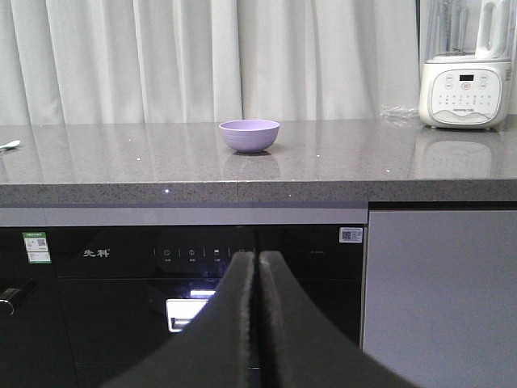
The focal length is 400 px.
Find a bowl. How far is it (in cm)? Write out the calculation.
Location: (248, 137)
Edge pixels: (223, 136), (276, 136)
Apparent size = 276 - 223 = 53 px
Real size ≈ 11.3 cm
Distance from the camera = focal length * real size / apparent size = 400 * 11.3 / 53 = 85.3 cm
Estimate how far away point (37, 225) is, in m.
0.756
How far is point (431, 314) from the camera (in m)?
0.753
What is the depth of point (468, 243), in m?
0.701
